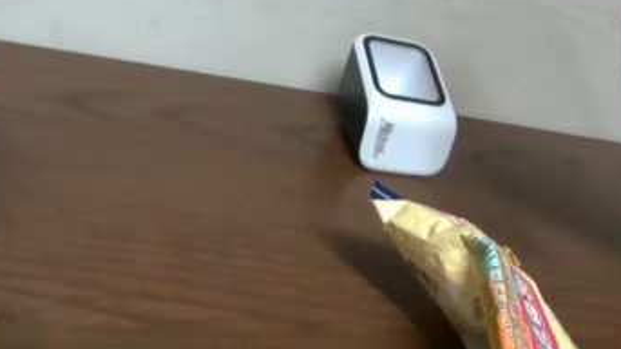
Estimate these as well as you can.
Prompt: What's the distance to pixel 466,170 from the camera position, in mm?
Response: 581

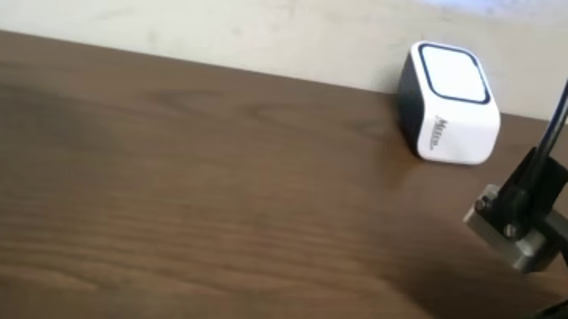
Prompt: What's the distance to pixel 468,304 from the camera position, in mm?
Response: 345

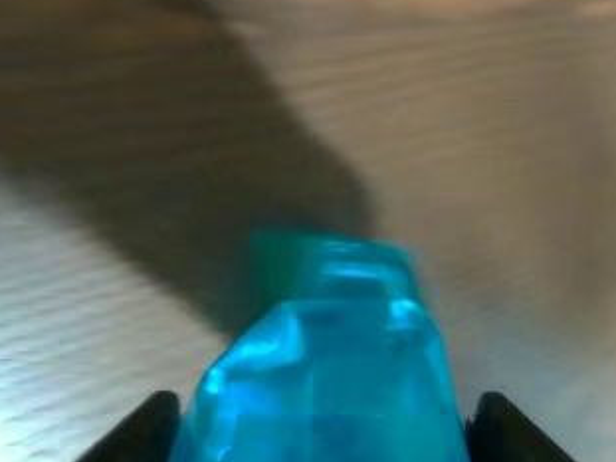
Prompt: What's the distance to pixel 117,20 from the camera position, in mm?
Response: 137

